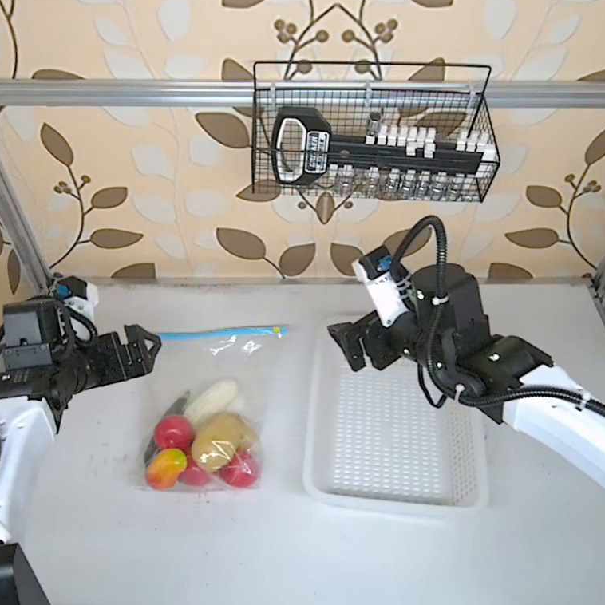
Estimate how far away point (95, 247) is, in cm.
120.5
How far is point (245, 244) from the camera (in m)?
1.189
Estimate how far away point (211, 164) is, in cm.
103.8
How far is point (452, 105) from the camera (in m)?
0.929
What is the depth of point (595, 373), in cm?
108.9
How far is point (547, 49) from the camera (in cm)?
89.1
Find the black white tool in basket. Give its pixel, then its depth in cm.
(305, 148), 84.9 cm
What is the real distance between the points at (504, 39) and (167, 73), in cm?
51.7
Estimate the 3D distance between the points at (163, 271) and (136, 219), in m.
0.152
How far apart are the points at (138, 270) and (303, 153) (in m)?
0.522
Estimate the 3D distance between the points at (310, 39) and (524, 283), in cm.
66.6
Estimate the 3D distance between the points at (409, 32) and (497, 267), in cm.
53.8
